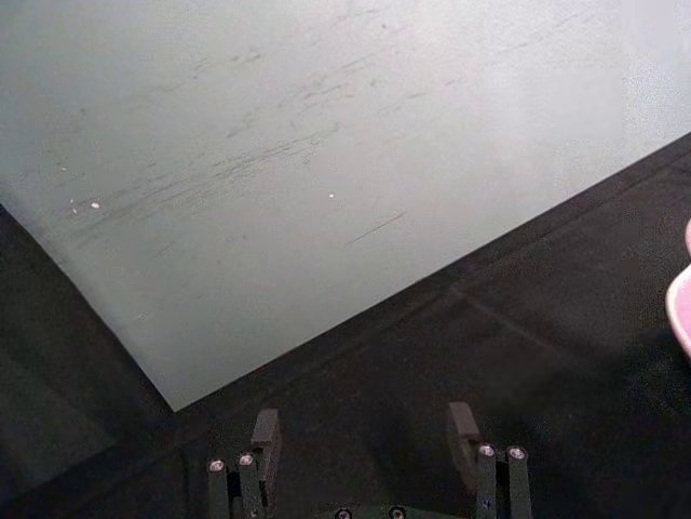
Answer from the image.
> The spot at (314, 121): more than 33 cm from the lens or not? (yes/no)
Yes
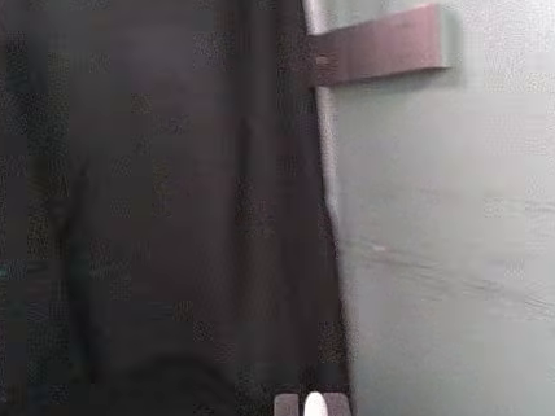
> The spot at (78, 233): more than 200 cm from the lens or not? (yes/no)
No
